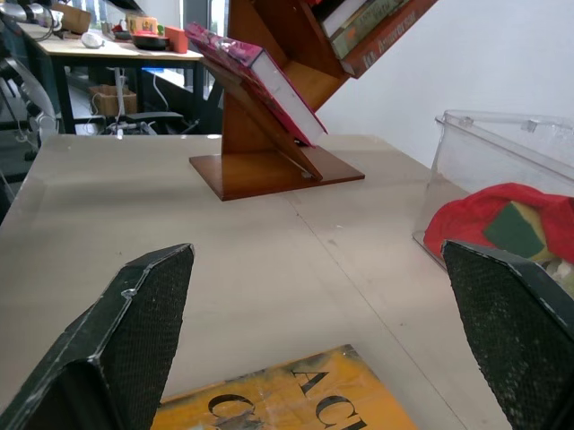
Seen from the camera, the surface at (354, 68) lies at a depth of 0.529 m.
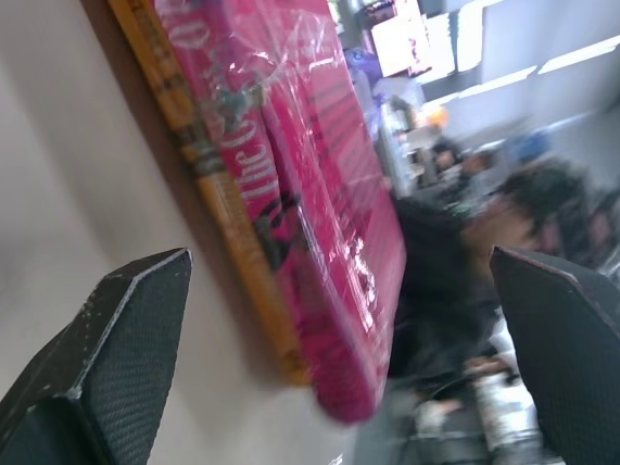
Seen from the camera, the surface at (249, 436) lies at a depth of 0.180 m.
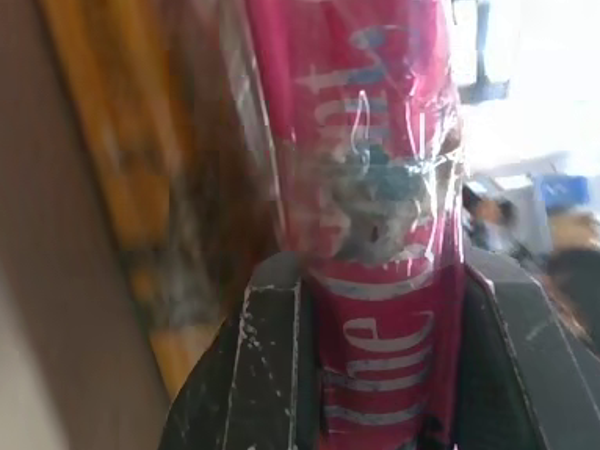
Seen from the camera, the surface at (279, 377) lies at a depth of 0.064 m.
